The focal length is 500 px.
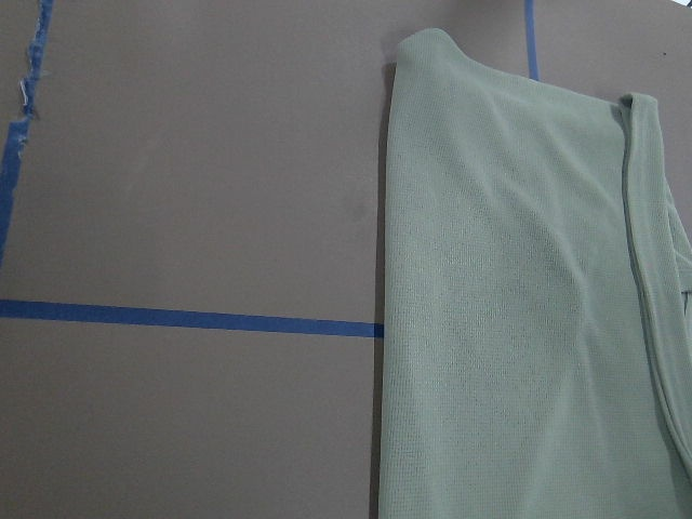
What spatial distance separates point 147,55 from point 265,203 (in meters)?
0.129

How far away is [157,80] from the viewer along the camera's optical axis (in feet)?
1.120

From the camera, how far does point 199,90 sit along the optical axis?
0.350m

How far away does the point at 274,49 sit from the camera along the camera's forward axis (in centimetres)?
37.8

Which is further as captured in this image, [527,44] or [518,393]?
[527,44]

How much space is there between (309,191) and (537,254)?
0.199 meters

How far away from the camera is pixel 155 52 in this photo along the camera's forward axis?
1.134 feet

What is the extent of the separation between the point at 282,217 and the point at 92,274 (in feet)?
0.407

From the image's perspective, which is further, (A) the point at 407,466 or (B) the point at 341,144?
(B) the point at 341,144

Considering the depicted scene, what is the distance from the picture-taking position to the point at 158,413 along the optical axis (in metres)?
0.295

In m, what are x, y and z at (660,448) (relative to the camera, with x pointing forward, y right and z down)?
(0.414, 0.259, 0.154)

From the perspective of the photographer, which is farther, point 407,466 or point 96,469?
point 407,466

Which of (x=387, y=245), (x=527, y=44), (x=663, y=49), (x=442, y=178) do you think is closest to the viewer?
(x=387, y=245)

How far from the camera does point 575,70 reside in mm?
490

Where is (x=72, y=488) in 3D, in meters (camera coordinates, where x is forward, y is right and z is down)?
(0.272, -0.149, 0.123)

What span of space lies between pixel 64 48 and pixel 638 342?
1.621ft

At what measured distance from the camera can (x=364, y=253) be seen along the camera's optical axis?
1.198 feet

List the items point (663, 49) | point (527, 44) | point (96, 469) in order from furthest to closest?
point (663, 49), point (527, 44), point (96, 469)

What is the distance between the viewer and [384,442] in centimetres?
33.5

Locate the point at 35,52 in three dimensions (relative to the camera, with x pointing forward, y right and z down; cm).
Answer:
(31.8, -19.8, -13.4)

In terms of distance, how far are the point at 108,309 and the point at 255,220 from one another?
10.7 centimetres

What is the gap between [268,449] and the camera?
31.1 cm

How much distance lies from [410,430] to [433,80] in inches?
11.00
